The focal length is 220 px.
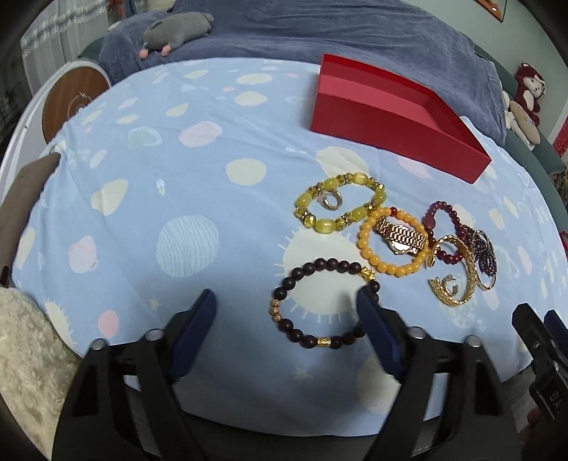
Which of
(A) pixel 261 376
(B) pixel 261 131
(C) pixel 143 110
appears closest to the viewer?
(A) pixel 261 376

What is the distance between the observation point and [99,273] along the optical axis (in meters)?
0.12

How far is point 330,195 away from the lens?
17.4 cm

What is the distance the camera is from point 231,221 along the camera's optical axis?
0.15 metres

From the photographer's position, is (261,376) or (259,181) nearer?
(261,376)

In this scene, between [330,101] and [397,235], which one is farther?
[330,101]

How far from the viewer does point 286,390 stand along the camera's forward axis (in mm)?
97

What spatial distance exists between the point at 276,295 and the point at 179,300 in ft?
0.20

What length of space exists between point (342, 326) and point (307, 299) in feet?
0.09

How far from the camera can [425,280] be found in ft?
0.46

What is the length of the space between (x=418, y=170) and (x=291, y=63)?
38.2cm

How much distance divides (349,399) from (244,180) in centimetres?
17.5

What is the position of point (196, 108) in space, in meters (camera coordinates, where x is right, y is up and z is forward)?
(-0.116, 0.161, 0.239)

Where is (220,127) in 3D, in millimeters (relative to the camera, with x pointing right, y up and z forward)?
(-71, 114, 215)

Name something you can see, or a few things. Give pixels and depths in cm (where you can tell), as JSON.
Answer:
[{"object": "dark brown bead bracelet", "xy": [296, 272]}, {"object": "ring", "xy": [332, 202]}, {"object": "round wooden-topped stand", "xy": [71, 99]}, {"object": "red open box", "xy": [390, 141], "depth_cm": 20.8}, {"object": "gold watch", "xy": [401, 235], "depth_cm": 14.8}, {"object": "dark red bracelet", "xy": [431, 220]}]

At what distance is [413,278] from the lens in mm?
140

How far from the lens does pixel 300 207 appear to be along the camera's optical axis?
0.526ft

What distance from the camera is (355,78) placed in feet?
1.10
